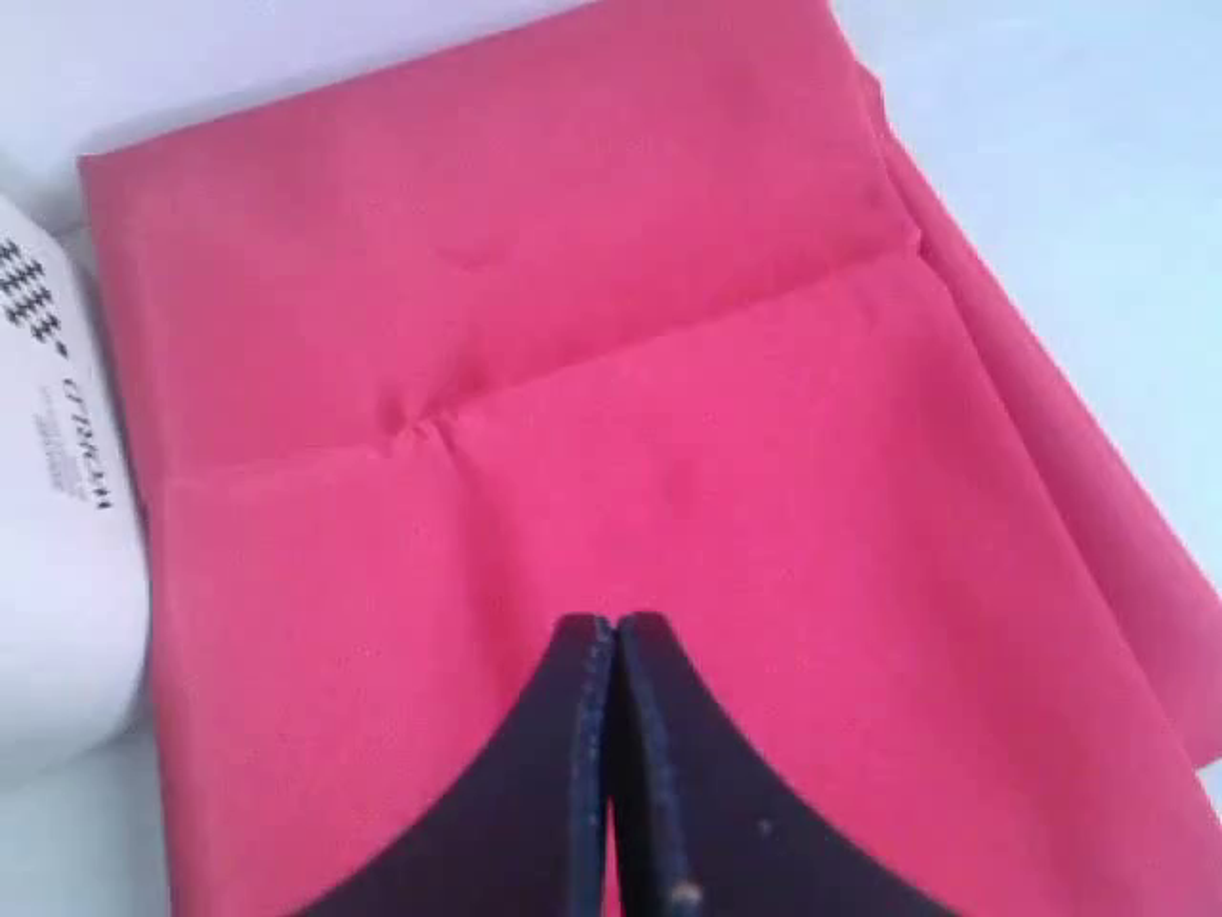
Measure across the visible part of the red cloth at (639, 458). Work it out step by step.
Real span ≈ 34.8 cm
Edge pixels: (132, 458), (1117, 458)
Apparent span = 1117 − 132 = 985 px
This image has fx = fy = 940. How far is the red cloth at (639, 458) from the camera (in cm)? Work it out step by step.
Depth = focal length × real span ÷ apparent span = 940 × 34.8 ÷ 985 = 33.2 cm
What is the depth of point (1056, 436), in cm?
32.6
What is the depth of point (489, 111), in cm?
38.3
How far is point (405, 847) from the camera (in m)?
0.069
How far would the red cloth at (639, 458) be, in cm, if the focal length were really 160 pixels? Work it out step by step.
Depth = focal length × real span ÷ apparent span = 160 × 34.8 ÷ 985 = 5.7 cm
